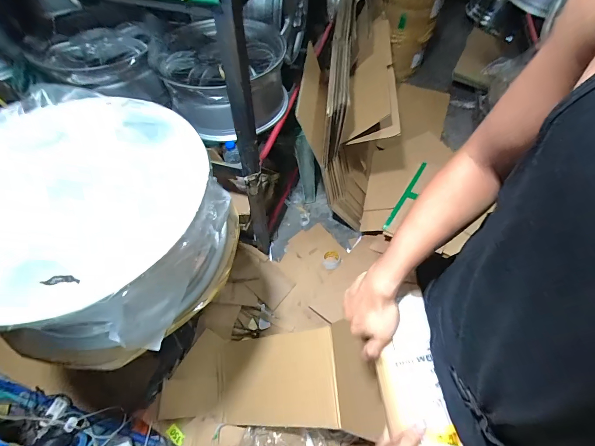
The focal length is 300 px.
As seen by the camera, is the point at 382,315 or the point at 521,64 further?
the point at 521,64

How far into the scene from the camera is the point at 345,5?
77.97 inches

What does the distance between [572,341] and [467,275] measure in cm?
14.6

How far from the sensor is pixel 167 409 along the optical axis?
1.141m

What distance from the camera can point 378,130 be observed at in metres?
1.336

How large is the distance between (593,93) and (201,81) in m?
1.005

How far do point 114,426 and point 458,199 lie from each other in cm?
134.9

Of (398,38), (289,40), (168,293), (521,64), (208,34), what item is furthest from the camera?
(398,38)

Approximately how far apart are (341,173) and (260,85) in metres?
0.758

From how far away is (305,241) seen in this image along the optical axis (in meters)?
1.624

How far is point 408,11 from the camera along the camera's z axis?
7.479 feet

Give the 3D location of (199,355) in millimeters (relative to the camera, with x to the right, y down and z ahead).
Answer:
(-409, 553, 1239)

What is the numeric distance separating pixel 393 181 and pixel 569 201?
1.771 metres

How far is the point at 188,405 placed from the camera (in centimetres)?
117.3

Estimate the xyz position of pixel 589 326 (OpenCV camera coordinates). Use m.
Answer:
(0.180, 0.064, 0.184)

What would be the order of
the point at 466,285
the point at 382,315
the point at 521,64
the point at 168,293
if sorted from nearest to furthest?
the point at 466,285
the point at 382,315
the point at 168,293
the point at 521,64

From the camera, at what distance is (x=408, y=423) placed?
1.323ft

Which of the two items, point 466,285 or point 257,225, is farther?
point 257,225

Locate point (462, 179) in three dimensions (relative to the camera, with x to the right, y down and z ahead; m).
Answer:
(0.219, -0.057, 0.394)

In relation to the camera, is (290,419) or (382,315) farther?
(290,419)

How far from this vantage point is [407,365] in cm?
43.9

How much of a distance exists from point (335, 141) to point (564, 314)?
1.091 meters

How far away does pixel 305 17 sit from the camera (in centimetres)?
144.3
